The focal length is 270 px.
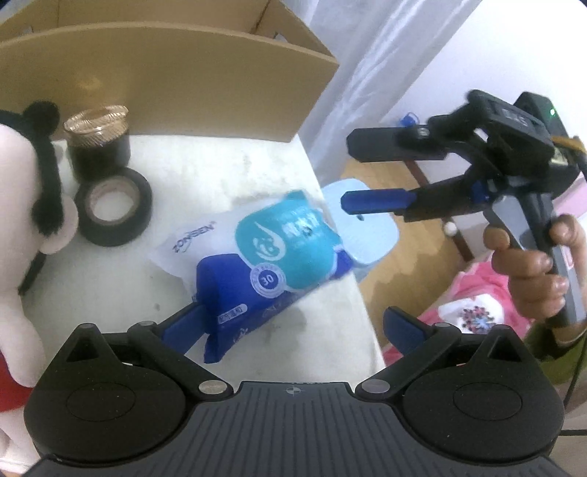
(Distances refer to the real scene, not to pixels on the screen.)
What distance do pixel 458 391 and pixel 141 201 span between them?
9.98 inches

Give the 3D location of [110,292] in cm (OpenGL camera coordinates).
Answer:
(-14.8, -3.7, -17.7)

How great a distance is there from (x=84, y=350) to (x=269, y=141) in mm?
322

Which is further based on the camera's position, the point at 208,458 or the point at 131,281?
the point at 131,281

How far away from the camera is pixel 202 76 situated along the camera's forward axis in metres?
0.232

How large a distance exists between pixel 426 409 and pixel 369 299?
3.972 feet

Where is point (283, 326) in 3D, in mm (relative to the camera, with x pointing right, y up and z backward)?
(-14, -70, -230)

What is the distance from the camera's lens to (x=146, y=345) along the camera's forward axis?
0.248 ft

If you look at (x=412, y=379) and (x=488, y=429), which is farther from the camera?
(x=412, y=379)

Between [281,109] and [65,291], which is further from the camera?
[281,109]

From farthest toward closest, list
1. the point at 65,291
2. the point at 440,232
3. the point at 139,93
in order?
the point at 440,232 → the point at 139,93 → the point at 65,291

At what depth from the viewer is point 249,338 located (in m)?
0.212

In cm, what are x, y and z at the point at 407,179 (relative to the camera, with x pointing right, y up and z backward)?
(81.8, 49.2, -194.6)

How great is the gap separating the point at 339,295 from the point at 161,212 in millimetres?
186

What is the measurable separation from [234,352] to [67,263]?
0.159 m

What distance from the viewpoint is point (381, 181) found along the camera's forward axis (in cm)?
177.4

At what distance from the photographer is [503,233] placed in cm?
16.5

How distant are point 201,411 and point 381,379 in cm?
4.6

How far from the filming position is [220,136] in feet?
1.007

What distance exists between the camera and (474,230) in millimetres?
1605

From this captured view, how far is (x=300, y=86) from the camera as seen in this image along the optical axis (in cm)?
27.9

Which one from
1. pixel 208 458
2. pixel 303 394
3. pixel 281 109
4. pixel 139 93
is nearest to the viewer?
pixel 208 458

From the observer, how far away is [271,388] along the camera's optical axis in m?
0.061
